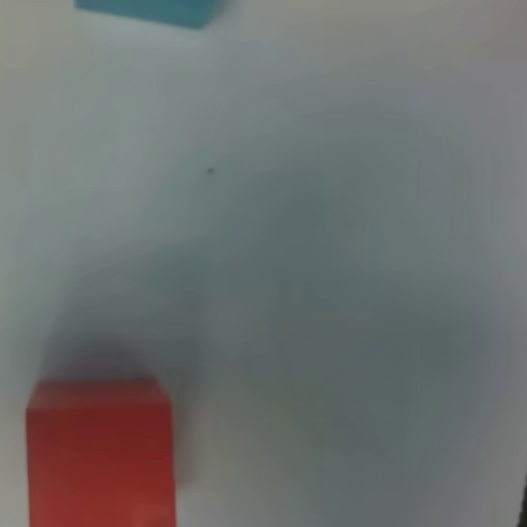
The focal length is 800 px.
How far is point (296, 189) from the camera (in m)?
0.26
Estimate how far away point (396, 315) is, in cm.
26.5
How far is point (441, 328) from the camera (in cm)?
26.7
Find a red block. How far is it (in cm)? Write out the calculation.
Location: (100, 468)
Endpoints: (27, 469), (171, 464)
Span in pixels = √((171 - 27)² + (469 - 464)²) = 144 px
Actual span ≈ 3.8 cm
Distance from the camera = focal length × actual span / span in pixels = 800 × 3.8 / 144 = 21.1 cm
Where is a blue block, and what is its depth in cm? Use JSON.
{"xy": [185, 1], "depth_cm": 23.3}
